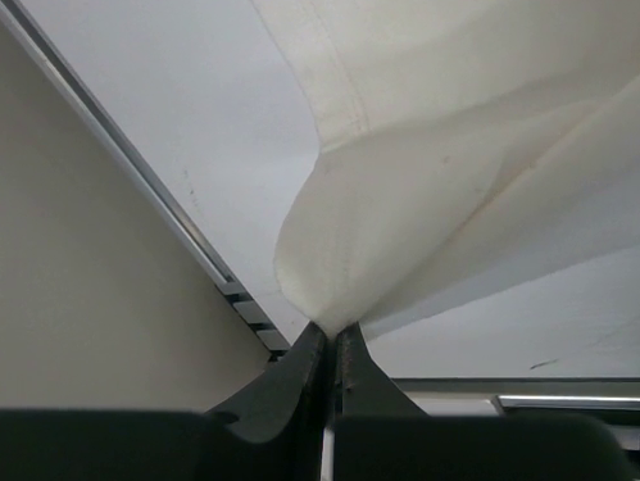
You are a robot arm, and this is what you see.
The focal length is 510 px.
In terms of distance to the camera, between the metal rail at column 139, row 181 and the cloth at column 458, row 195 the larger belongs to the metal rail.
The depth gap between the surface at column 477, row 245 and the farther surface at column 148, row 375 is 4.9 inches.
The image puts the surface at column 534, row 280 at a depth of 8.2 inches.
Of the surface at column 193, row 104 and the surface at column 387, row 178, the one with the larger depth is the surface at column 193, row 104.
From the camera's viewpoint, the farther of the surface at column 16, row 107 and the surface at column 457, row 218 is the surface at column 16, row 107.
